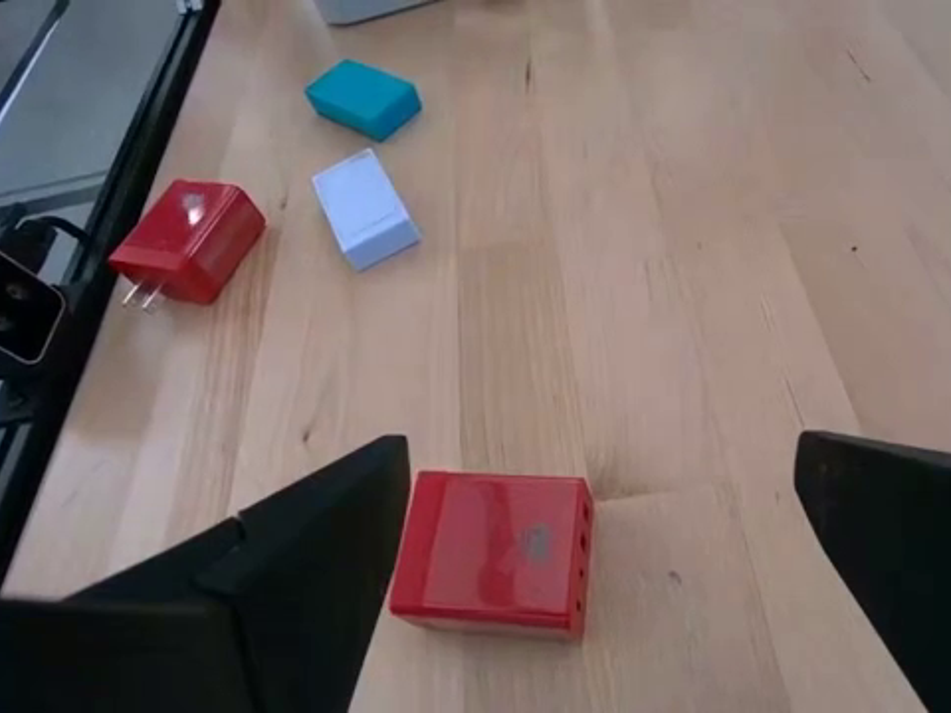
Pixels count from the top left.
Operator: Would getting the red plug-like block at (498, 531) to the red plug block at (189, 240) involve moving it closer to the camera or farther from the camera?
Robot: farther
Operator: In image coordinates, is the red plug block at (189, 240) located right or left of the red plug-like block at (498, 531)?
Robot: left
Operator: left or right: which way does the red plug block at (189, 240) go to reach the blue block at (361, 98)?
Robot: right
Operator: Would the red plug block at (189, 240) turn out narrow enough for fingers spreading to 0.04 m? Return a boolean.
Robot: False
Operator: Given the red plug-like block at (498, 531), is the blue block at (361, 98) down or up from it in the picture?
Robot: up
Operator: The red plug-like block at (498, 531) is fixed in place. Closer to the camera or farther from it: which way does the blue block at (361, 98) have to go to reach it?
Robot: closer
